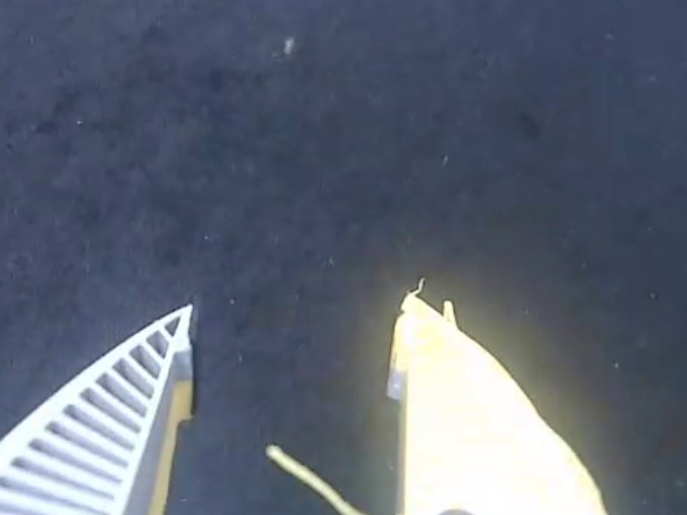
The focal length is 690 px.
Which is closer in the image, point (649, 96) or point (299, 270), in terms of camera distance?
point (299, 270)

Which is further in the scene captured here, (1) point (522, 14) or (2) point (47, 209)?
(1) point (522, 14)

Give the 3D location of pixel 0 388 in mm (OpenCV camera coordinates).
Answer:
(-108, 41, 211)

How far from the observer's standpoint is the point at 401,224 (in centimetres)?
26.8

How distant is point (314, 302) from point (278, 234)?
0.03m

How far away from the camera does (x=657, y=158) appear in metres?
0.32

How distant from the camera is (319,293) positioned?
245 millimetres

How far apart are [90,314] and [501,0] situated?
249 millimetres

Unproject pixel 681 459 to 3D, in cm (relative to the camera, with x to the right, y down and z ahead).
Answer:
(11.5, 6.9, 25.2)

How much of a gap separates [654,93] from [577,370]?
0.507ft

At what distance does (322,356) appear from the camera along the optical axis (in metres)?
0.23

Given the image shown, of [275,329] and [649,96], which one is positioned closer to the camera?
[275,329]

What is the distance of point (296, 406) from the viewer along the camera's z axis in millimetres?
226

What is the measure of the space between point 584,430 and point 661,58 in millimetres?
200

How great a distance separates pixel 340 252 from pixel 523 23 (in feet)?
0.55

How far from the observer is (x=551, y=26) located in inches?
13.53

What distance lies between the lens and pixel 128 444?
0.314ft

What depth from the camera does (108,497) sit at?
0.283 ft

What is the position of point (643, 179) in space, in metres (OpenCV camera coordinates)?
(0.128, -0.034, 0.309)

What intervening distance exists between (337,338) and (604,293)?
0.357 ft

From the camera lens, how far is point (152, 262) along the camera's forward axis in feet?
0.80
